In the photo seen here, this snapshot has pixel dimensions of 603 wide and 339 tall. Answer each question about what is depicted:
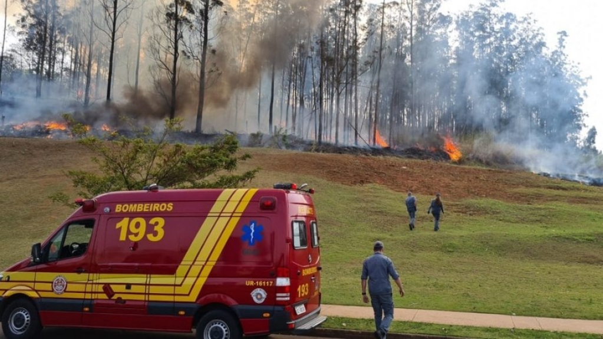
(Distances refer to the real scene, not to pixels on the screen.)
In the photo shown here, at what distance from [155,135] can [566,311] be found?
34648 millimetres

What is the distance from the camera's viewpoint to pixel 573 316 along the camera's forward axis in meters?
9.80

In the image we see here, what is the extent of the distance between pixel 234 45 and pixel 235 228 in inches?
2339

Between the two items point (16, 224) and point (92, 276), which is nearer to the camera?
point (92, 276)

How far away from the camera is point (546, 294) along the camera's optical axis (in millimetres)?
11828

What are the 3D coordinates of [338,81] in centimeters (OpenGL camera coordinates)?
(373, 883, -5138)

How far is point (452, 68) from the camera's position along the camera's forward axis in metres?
68.2

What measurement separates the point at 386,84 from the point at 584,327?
6619 cm

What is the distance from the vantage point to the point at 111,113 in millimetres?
46500

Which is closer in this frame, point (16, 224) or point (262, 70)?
point (16, 224)

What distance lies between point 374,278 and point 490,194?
24113mm

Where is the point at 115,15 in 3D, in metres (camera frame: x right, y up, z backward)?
(-16.53, 13.75, -45.50)

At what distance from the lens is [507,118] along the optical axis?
61.2 meters

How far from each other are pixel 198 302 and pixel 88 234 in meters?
2.45

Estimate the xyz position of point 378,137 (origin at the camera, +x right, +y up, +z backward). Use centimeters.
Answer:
(1039, 428, -6875)

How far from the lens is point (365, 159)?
1480 inches

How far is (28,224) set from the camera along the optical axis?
71.6ft

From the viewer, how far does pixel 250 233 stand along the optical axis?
762 cm

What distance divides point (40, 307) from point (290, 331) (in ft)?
14.0

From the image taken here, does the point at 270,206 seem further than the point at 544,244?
No

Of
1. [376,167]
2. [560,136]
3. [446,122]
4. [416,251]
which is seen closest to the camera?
[416,251]

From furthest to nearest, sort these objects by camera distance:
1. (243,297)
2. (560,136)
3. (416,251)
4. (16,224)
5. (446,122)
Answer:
(446,122)
(560,136)
(16,224)
(416,251)
(243,297)

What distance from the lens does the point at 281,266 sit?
736 cm
